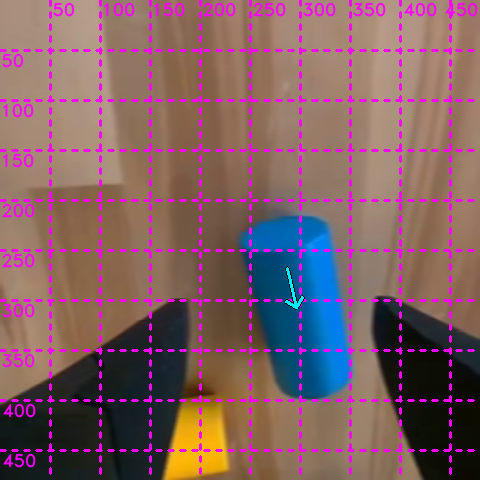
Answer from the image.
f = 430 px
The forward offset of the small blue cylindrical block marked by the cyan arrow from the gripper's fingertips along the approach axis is 31 mm.
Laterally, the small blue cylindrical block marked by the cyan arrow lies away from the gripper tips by 6 mm right.
